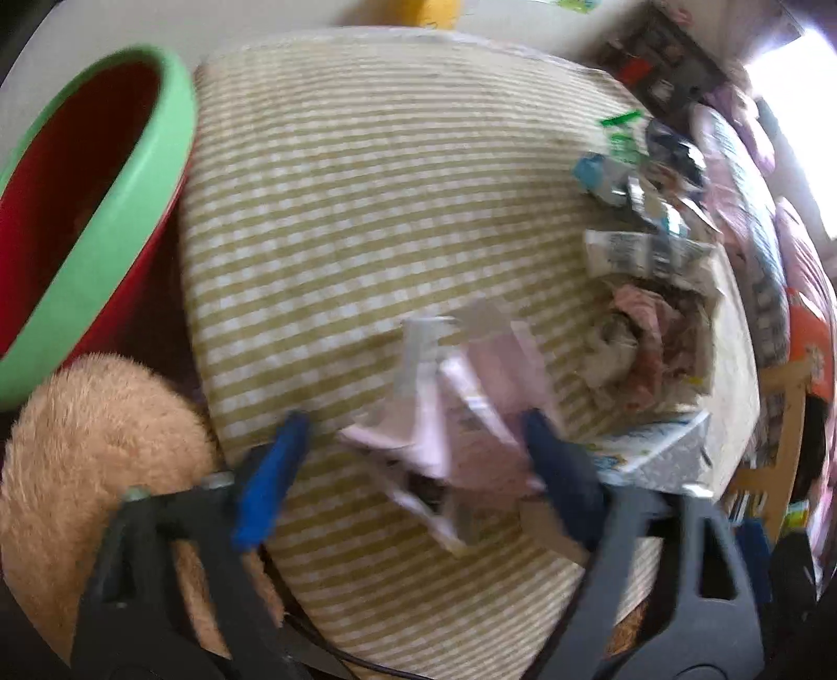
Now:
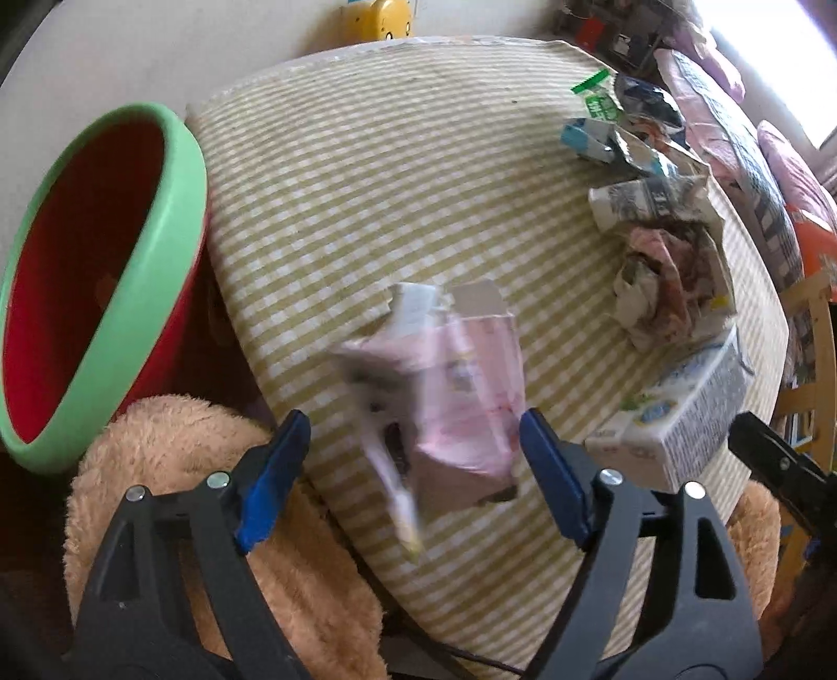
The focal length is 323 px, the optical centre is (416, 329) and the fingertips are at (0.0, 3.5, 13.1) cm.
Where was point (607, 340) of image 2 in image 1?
[566, 393]
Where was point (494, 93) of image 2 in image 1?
[517, 107]
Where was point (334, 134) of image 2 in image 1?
[335, 115]
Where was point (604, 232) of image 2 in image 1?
[591, 278]
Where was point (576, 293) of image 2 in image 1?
[545, 337]
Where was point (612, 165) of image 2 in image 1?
[620, 210]
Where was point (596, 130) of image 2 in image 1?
[612, 170]
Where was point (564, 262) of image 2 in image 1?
[541, 302]
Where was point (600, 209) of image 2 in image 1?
[594, 254]
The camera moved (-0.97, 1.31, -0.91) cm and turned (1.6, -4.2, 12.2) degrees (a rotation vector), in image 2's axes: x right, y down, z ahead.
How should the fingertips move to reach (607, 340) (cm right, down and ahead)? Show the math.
In image 1: (566, 393)
Lens distortion: noticeable, but triangulation still works here
Corrected for the turn = (566, 393) rotated by (-1.6, 4.2, -12.2) degrees = (608, 368)
Disparity in y = 368 - 340 = 28 px
Pixels from centre = 368 - 329 = 39 px
Depth = (focal length × move down - pixels from centre × move ahead) / disparity = (323 × 1.31 - 39 × (-0.91)) / 28 = (423.13 - (-35.49)) / 28 = 458.62 / 28 = 16.4 cm
Right of the camera ≈ 11.0 cm
Down from the camera ≈ 0.6 cm
Offset = (right, down, depth) - fingertips = (11.0, 0.6, 16.4) - (0.0, 3.5, 13.1) = (11.0, -2.9, 3.3) cm
Between the fingers? no
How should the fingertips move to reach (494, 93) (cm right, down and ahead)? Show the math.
In image 1: (517, 107)
Lens distortion: too large to triangulate
Estimated depth ≈ 20.7 cm
Right of the camera ≈ 6.4 cm
Down from the camera ≈ -19.3 cm
Offset = (right, down, depth) - fingertips = (6.4, -19.3, 20.7) - (0.0, 3.5, 13.1) = (6.4, -22.8, 7.6) cm
Between the fingers? no
